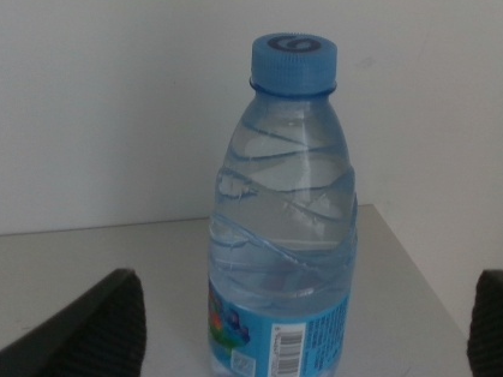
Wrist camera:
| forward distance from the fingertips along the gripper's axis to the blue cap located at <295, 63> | 9.4 centimetres |
